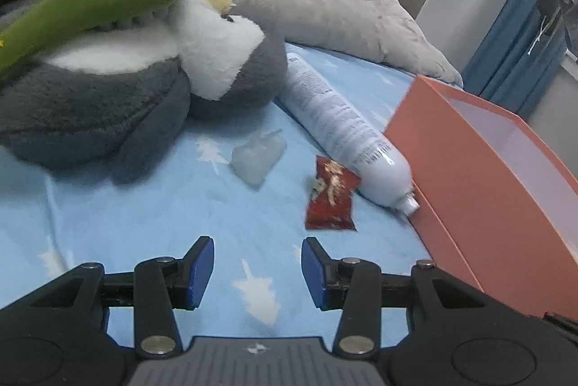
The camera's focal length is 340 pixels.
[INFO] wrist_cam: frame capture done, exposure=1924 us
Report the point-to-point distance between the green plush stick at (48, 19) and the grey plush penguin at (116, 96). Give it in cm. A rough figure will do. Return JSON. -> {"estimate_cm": 7}
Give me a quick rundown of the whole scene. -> A black gripper with two blue-padded fingers is over a light blue sheet with a white tree pattern. A few objects lie on the sheet, including a small red packet, a pale translucent lump and a white cylindrical container. A grey-and-white plush is at the upper left and a pinkish-orange box is on the right.
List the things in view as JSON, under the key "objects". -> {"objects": ["gripper", "grey-and-white plush", "green plush item", "grey pillow", "white cylindrical container", "red packet", "pale translucent lump", "pinkish-orange box", "blue patterned sheet", "blue curtain"]}
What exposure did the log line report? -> 1924 us
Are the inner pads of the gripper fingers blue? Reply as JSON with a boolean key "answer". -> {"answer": true}
